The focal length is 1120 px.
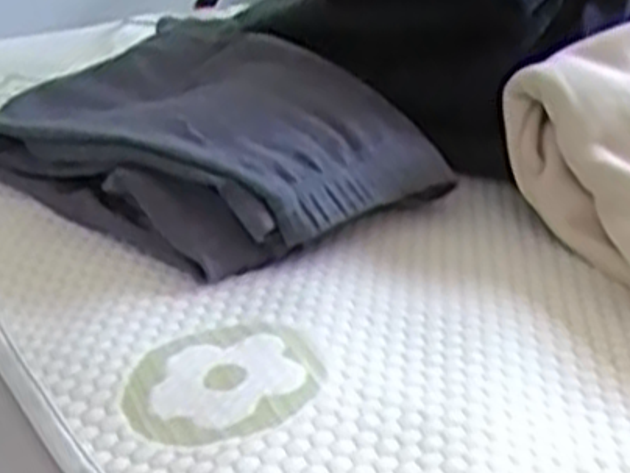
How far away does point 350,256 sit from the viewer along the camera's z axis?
2.205ft

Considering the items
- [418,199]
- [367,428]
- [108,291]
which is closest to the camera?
[367,428]

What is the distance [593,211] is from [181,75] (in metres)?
0.289

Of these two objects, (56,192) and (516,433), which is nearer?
(516,433)

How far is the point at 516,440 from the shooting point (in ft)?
1.729

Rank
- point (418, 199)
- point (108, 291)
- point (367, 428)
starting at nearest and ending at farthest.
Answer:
point (367, 428), point (108, 291), point (418, 199)

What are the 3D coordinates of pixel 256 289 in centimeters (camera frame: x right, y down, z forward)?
(-3.3, 3.0, 62.9)

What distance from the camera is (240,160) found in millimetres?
641

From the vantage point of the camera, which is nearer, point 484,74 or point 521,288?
point 521,288

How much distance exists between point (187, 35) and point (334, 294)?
264mm

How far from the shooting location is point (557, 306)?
645 mm

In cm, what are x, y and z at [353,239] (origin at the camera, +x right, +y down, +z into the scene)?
(2.3, 0.2, 68.6)

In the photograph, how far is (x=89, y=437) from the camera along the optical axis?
1.726 ft

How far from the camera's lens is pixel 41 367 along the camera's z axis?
1.883 ft

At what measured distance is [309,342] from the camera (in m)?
0.585

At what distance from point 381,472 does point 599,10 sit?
0.402 metres

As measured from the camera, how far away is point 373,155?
70.5cm

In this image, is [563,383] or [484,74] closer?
[563,383]

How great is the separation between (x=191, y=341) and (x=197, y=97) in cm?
19.0

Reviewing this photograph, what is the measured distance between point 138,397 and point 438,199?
277mm

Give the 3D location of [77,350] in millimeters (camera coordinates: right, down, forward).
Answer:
(-125, 60, 582)

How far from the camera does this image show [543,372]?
22.82 inches
